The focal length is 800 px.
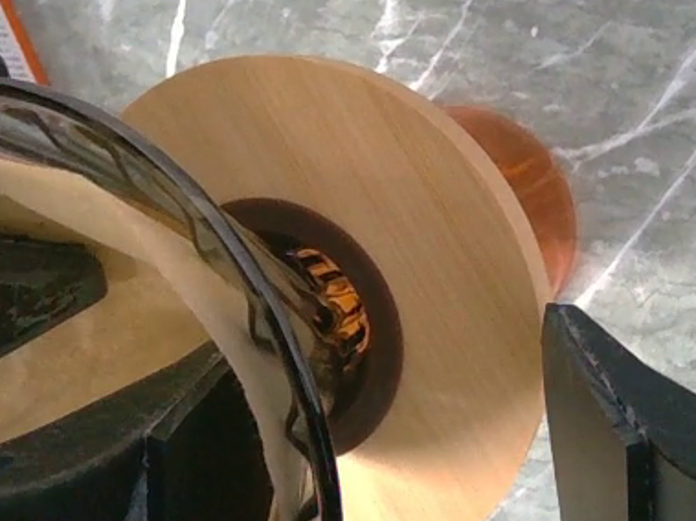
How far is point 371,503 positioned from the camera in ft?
0.589

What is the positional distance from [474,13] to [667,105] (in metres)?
0.077

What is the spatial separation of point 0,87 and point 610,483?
0.097 metres

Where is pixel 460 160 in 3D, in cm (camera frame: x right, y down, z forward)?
(2.2, -1.9, 15.3)

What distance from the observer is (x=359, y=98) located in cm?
15.9

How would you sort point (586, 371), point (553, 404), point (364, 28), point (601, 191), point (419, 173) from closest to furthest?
point (586, 371) < point (553, 404) < point (419, 173) < point (601, 191) < point (364, 28)

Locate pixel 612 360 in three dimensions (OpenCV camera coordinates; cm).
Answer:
(3.6, 1.4, 10.6)

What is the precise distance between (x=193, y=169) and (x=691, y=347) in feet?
0.632

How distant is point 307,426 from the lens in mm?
103

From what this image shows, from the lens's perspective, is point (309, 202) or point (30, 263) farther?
point (309, 202)

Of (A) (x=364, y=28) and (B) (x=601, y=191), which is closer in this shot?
(B) (x=601, y=191)

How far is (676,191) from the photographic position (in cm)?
26.7

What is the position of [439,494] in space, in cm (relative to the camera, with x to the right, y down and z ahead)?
(2.0, 5.0, 17.2)

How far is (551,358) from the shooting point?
0.419 ft

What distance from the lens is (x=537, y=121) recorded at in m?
0.283

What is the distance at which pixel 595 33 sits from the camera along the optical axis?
0.872 feet

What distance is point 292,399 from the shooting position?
0.107 meters

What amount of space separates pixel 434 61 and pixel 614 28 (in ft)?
0.221

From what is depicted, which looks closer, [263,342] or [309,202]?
[263,342]

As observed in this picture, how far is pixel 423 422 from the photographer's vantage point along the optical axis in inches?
6.68

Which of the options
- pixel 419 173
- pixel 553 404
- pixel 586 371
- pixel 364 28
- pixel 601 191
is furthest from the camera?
pixel 364 28

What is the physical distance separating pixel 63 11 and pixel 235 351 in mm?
307

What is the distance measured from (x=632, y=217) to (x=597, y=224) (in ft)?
0.042
